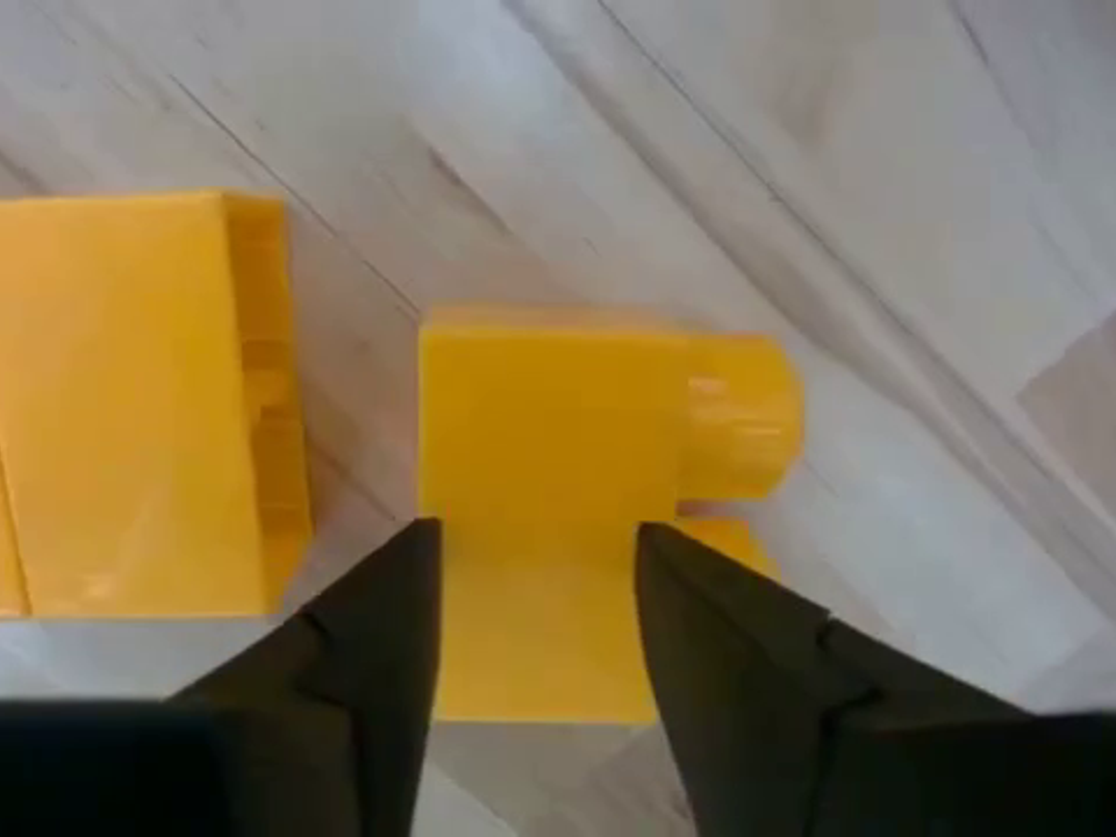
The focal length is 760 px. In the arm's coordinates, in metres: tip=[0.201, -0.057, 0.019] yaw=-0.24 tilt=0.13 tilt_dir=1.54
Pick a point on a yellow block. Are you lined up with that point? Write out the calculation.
Yellow block: at (575, 503)
Where the gripper would land: (542, 545)
Offset right in the picture ≈ 0.005 m
Offset up in the picture ≈ 0.006 m
Picture right, in the arm's axes = (cos(yaw), sin(yaw)) = (cos(-0.24), sin(-0.24)) = (0.971, -0.238)
Picture up, in the arm's axes = (-sin(yaw), cos(yaw)) = (0.238, 0.971)
Move = offset right * picture right + offset up * picture up = 0.005 * (0.971, -0.238) + 0.006 * (0.238, 0.971) = (0.006, 0.005) m
New position = tip + move = (0.201, -0.057) + (0.006, 0.005) = (0.207, -0.052) m
Distance to move = sqrt(0.006^2 + 0.005^2) = 0.008 m
Lined up (within 0.02 m)? 0.008 < 0.02, so yes
